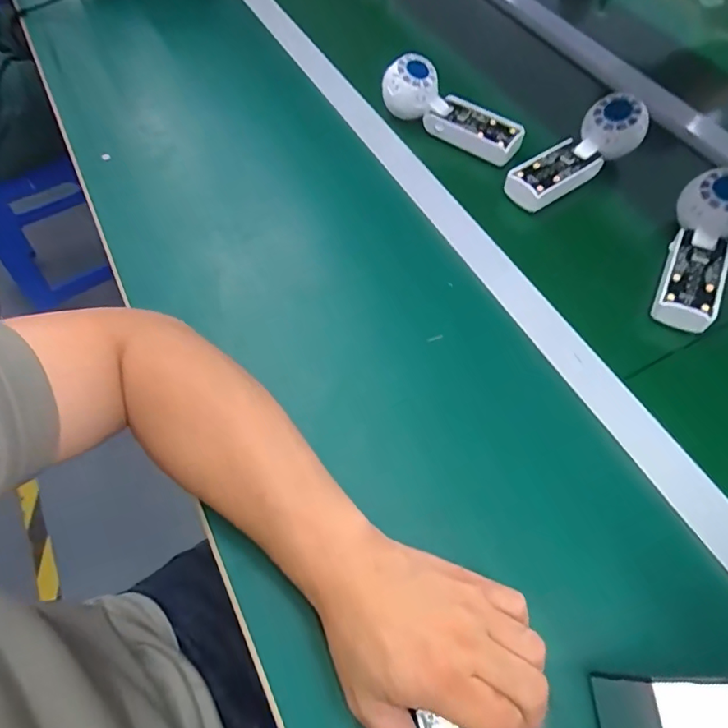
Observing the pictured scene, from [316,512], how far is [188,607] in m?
0.301

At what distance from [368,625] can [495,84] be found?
1.554 meters

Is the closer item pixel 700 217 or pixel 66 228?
pixel 700 217

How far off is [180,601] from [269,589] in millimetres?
244

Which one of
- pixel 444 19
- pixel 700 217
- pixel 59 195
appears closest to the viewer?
pixel 700 217

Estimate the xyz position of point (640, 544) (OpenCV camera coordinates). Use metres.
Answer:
(0.211, 0.138, 0.374)

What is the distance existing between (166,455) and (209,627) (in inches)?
11.14

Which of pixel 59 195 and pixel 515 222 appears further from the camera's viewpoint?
pixel 59 195

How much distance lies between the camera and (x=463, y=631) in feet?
0.857

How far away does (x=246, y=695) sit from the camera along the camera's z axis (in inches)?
18.07

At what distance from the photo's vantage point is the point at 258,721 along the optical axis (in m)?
0.446

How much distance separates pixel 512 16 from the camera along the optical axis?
1275mm

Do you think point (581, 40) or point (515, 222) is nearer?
point (515, 222)

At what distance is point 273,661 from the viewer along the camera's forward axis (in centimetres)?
31.4

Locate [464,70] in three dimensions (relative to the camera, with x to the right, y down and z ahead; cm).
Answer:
(29.3, -85.6, 142.8)

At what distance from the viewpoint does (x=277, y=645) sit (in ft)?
1.037

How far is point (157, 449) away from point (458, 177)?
45.7 cm

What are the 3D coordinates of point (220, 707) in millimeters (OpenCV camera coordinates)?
(-127, 305, 435)

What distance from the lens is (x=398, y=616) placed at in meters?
0.265

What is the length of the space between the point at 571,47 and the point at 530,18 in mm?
133

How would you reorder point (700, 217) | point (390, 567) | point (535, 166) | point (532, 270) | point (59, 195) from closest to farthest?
point (390, 567), point (700, 217), point (535, 166), point (532, 270), point (59, 195)

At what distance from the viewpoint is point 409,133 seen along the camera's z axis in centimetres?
58.7

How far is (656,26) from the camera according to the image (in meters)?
0.931
